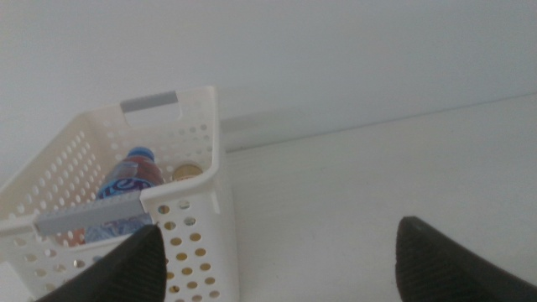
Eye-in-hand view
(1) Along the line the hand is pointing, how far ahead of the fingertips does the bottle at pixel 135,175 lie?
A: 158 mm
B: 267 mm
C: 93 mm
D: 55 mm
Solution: B
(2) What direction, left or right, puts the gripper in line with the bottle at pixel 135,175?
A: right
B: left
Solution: B
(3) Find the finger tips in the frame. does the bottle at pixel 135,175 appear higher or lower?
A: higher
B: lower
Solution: A
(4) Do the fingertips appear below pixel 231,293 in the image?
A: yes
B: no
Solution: B
